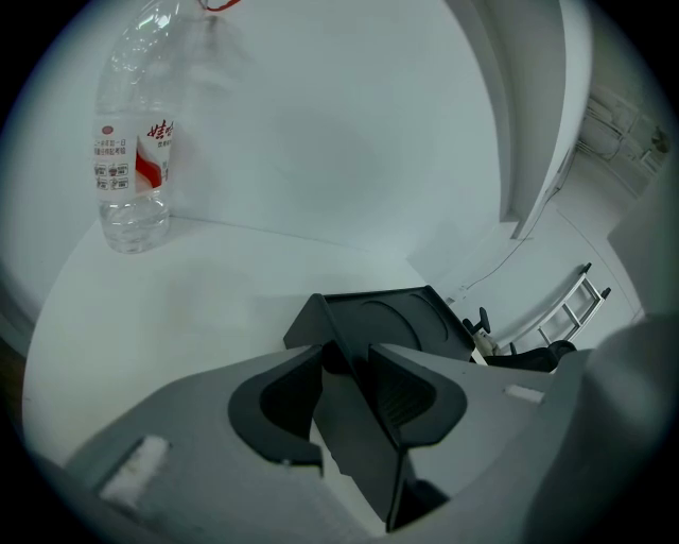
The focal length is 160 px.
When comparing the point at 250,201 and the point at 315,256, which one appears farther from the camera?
the point at 315,256

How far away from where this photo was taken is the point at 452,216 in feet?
1.648

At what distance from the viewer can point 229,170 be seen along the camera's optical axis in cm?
16.7

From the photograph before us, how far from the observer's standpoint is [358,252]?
1.306ft

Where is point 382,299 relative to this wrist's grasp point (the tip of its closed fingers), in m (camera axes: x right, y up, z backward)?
(0.033, 0.025, -0.042)

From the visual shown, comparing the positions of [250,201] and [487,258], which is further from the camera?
[487,258]

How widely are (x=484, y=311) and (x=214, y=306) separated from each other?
58.20 inches

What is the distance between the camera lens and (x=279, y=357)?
0.075 metres

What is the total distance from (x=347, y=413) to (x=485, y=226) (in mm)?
1183

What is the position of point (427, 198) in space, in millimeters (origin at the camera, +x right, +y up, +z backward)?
(231, 190, -375)

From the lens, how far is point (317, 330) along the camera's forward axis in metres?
0.110

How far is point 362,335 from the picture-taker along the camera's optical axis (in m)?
0.117

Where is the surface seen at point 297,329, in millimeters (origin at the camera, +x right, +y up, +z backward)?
(-35, -50, -125)

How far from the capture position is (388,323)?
0.452 feet

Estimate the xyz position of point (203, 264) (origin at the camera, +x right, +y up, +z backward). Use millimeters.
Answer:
(-160, 7, -155)

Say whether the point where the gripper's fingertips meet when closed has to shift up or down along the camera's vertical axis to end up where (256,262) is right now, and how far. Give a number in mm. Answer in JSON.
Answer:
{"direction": "up", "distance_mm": 62}

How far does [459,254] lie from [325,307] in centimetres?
112.8

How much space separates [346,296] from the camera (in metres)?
0.131

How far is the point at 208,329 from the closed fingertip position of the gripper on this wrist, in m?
0.128

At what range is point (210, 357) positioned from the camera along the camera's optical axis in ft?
0.339

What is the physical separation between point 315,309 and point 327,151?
0.224 m

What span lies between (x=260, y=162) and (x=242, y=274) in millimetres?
151

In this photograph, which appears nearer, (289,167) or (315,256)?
(289,167)

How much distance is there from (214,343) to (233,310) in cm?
3.9

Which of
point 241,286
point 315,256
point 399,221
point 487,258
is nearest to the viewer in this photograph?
point 241,286

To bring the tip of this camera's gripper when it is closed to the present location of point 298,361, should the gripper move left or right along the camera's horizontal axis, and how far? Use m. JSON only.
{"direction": "left", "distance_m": 0.029}

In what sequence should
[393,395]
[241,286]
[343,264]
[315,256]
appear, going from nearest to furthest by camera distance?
[393,395] < [241,286] < [315,256] < [343,264]
